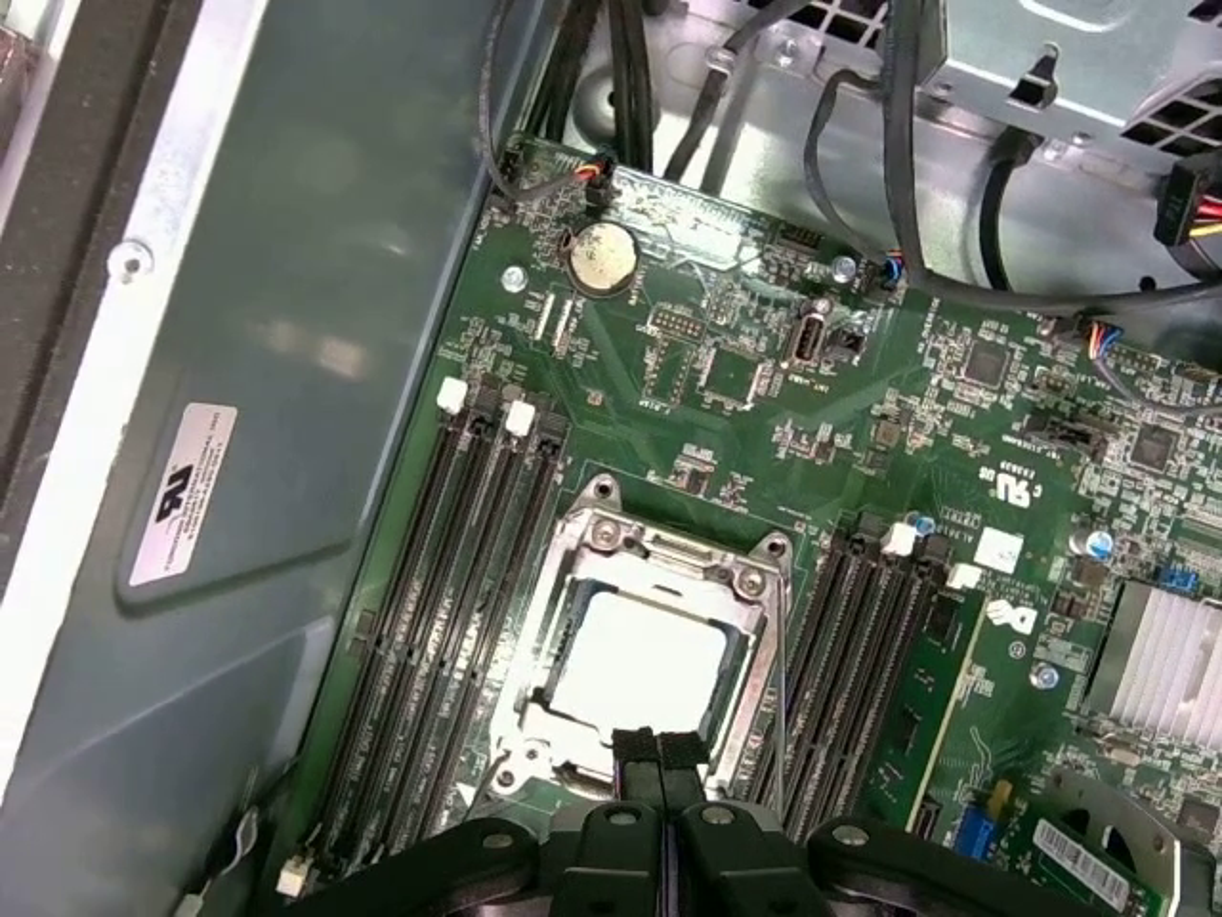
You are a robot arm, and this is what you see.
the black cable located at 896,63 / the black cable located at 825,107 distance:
86 millimeters
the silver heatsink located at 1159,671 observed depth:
223 millimeters
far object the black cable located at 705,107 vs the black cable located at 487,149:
the black cable located at 705,107
